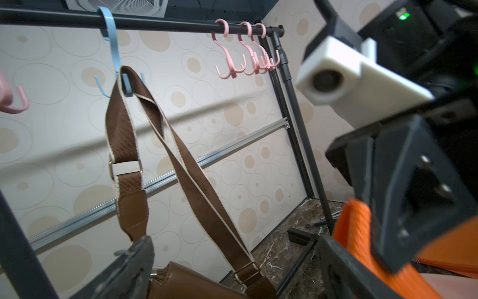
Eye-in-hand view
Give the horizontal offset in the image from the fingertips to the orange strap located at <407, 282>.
right: 9.2 centimetres

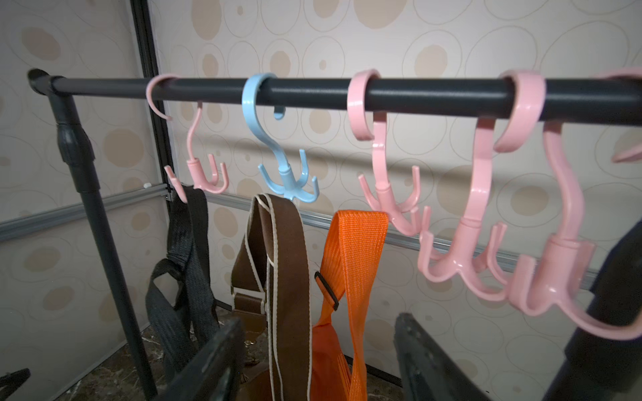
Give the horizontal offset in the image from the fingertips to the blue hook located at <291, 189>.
left: 3.0 centimetres

